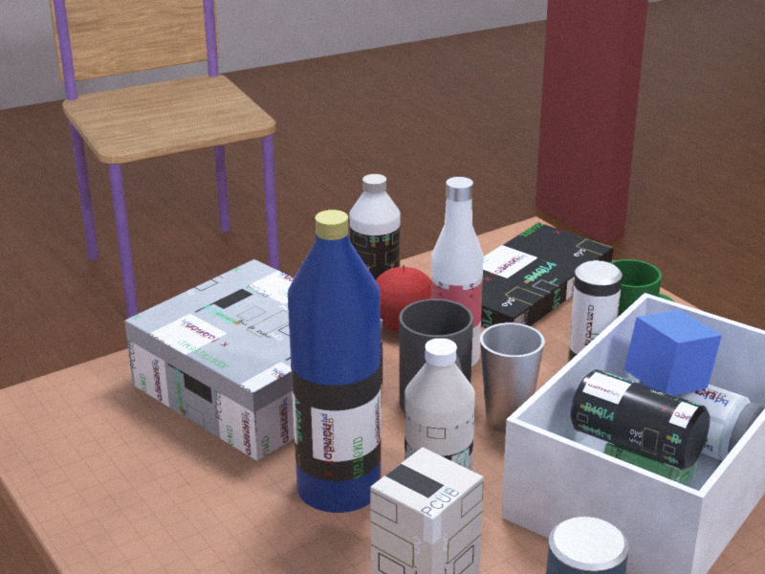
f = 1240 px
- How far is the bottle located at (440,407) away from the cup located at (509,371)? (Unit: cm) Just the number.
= 15.3
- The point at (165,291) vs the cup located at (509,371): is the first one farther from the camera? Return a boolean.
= true
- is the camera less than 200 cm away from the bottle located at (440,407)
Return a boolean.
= true
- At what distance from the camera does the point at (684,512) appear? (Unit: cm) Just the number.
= 110.5
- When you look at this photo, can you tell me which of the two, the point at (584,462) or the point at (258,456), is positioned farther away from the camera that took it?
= point at (258,456)
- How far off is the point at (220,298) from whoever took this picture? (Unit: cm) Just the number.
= 145.4
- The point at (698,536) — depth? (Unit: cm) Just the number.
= 111.1
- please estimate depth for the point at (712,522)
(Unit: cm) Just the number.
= 114.0
